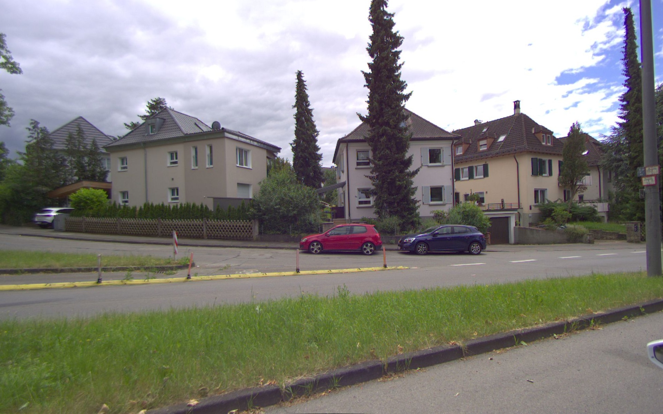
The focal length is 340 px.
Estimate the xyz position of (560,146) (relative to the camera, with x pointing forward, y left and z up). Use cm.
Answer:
(2979, -1981, 528)

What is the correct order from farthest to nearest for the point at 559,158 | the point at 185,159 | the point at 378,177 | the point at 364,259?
1. the point at 559,158
2. the point at 185,159
3. the point at 378,177
4. the point at 364,259

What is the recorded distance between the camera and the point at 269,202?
68.5 feet

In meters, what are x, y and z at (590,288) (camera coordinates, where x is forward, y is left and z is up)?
(5.74, -4.33, -1.28)

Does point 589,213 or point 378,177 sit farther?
point 589,213

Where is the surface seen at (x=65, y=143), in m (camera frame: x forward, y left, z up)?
(30.88, 24.38, 5.75)

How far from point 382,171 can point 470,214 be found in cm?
601

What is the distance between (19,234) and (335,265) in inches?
879

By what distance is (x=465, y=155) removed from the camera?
3709 centimetres

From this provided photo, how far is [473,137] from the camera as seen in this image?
39217 mm

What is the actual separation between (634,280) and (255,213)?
17819 millimetres

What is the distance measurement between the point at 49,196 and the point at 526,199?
4292cm

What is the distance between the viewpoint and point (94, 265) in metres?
10.4

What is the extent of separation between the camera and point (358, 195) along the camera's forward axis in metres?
28.0

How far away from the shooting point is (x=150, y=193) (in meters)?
28.2

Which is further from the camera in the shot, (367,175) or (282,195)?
(367,175)

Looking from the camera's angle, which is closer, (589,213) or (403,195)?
(403,195)

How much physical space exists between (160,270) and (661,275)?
1240 cm

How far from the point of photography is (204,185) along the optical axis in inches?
1033

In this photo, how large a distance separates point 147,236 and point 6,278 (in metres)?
12.3

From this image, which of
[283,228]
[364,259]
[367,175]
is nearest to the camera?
[364,259]

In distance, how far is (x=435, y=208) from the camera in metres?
22.4

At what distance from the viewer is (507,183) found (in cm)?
3326
